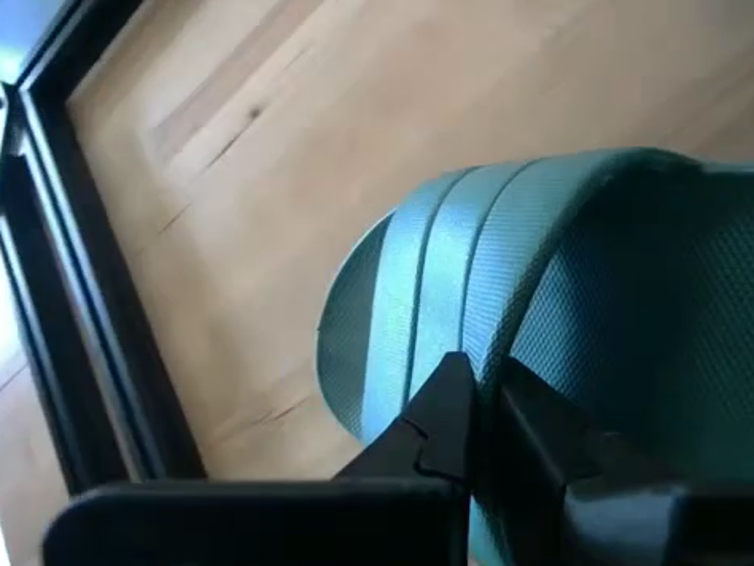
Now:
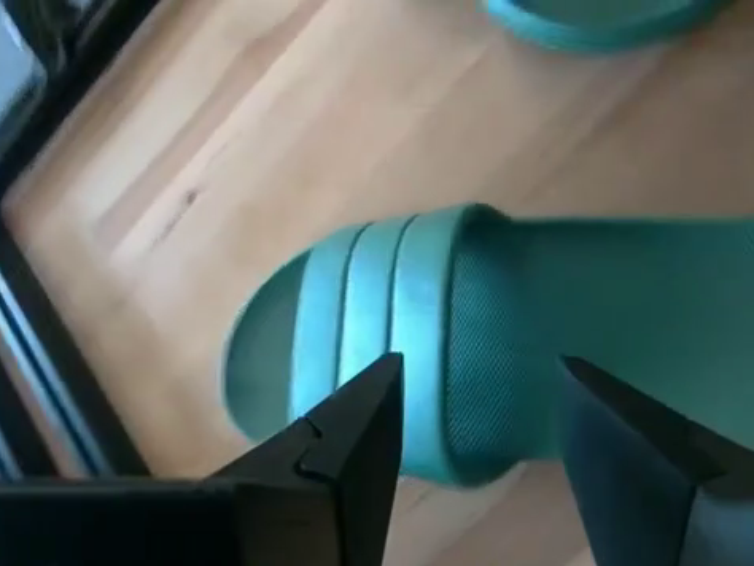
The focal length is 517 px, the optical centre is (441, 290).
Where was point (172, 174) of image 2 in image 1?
[239, 80]
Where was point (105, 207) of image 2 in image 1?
[166, 111]
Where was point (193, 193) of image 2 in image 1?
[257, 108]
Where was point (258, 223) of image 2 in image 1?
[327, 151]
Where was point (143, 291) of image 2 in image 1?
[195, 213]
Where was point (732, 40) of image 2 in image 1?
out of view
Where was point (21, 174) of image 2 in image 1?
[88, 63]
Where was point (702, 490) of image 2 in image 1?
on the gripper
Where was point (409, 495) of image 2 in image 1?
hidden
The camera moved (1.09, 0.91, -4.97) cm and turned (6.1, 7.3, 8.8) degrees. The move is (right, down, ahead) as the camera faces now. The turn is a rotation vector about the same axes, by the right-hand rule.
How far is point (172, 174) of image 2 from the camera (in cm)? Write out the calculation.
In image 1: (239, 80)
Lens distortion: small
Corrected for the turn = (239, 80) rotated by (-6.1, -7.3, -8.8) degrees = (140, 169)
Parallax in x = 140 - 172 = -32 px
Pixels from centre = 140 - 441 = -301 px
Depth = (focal length · move right - pixels from centre · move ahead) / parallax = (517 · 1.09 - (-301) · (-4.97)) / (-32) = (563.53 - 1495.97) / (-32) = -932.44 / (-32) = 29.1 cm
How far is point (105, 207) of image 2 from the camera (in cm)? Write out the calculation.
In image 1: (166, 111)
Lens distortion: small
Corrected for the turn = (166, 111) rotated by (-6.1, -7.3, -8.8) degrees = (62, 210)
Parallax in x = 62 - 105 = -43 px
Pixels from centre = 62 - 441 = -379 px
Depth = (focal length · move right - pixels from centre · move ahead) / parallax = (517 · 1.09 - (-379) · (-4.97)) / (-43) = (563.53 - 1883.63) / (-43) = -1320.1 / (-43) = 30.7 cm
